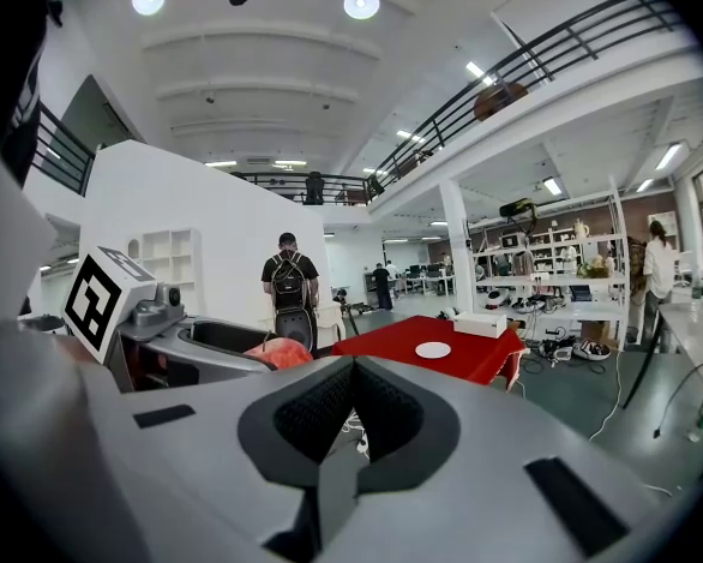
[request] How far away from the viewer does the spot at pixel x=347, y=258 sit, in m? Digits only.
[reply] 5.56
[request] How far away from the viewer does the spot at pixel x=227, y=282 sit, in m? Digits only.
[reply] 2.09
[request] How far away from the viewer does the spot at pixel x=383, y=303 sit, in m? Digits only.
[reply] 5.11
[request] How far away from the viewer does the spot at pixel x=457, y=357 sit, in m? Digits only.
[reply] 0.66
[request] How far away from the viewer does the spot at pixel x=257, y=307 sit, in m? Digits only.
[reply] 2.21
